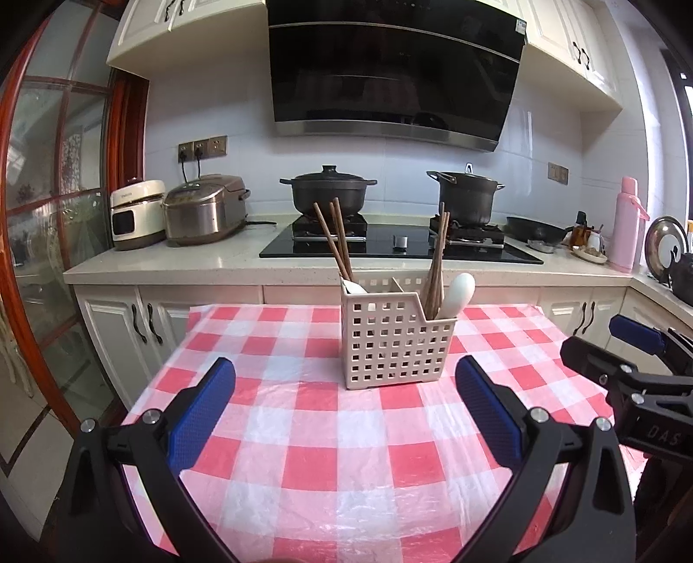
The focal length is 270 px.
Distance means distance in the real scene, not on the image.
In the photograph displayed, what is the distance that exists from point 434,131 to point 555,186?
2.641 feet

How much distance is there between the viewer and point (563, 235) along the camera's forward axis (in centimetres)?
85.7

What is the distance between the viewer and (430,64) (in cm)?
65.9

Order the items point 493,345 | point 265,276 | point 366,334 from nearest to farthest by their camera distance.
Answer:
point 366,334
point 493,345
point 265,276

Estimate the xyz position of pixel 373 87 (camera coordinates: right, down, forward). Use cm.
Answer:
(9.8, -69.3, 75.1)

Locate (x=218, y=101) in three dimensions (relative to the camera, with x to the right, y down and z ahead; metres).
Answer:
(-0.560, -0.812, 0.881)

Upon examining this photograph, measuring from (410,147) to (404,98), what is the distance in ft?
0.810

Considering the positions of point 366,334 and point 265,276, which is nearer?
point 366,334

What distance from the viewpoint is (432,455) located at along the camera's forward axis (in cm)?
24.6

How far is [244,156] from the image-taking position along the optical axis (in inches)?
39.06

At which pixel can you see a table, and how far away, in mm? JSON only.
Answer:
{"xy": [182, 367], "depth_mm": 371}

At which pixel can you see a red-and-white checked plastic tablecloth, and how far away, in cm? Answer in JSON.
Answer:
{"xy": [329, 437], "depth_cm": 27.6}

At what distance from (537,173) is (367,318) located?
52.84 inches

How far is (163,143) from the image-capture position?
92.9 centimetres

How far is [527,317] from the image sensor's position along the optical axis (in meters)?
0.539

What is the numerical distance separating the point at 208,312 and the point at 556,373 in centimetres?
72.7

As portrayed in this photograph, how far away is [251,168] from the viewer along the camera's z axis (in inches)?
40.00

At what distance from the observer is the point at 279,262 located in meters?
0.577

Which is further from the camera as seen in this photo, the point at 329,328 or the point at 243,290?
the point at 243,290
